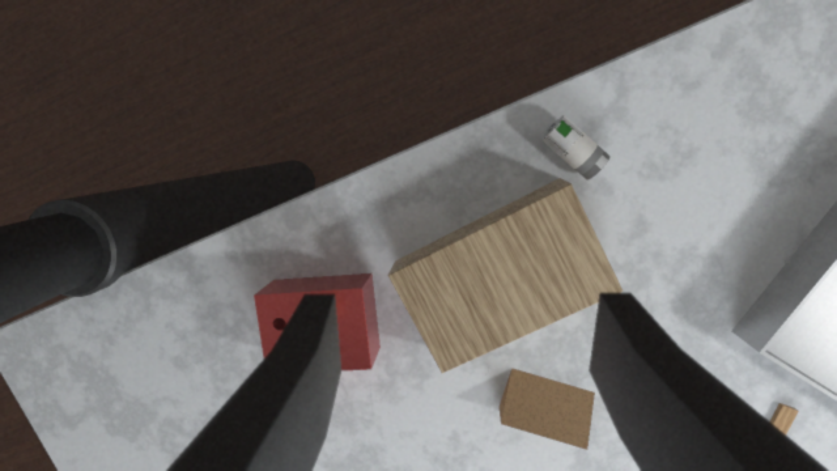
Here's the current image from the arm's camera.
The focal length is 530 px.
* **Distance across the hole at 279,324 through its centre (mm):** 11mm
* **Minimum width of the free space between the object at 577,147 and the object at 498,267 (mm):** 12mm
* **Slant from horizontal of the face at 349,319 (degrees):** 0 degrees
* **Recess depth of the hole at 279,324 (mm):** 15mm
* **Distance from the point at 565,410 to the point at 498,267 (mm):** 157mm
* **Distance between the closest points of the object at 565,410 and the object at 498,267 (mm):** 42mm
